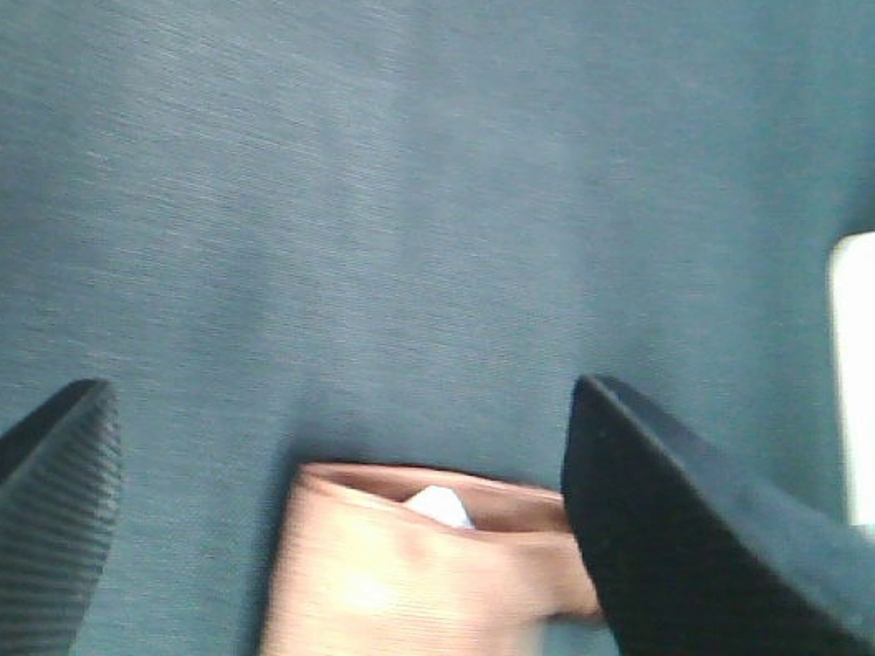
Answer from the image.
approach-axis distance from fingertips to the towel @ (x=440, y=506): 0.152 m
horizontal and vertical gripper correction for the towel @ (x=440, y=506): right 0.040 m; down 0.140 m
